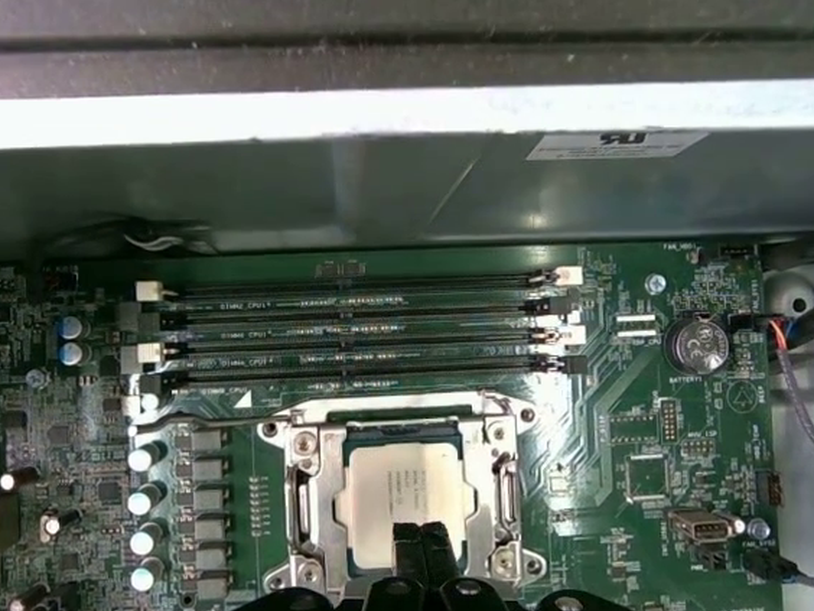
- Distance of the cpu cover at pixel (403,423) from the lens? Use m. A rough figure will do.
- I'd say 0.21 meters.
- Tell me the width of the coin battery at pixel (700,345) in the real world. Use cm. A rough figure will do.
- Looks like 2 centimeters.
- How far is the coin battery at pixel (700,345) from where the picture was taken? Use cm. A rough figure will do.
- Roughly 21 centimeters from the viewpoint.
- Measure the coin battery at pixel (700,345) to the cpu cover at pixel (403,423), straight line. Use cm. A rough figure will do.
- Approximately 11 centimeters.
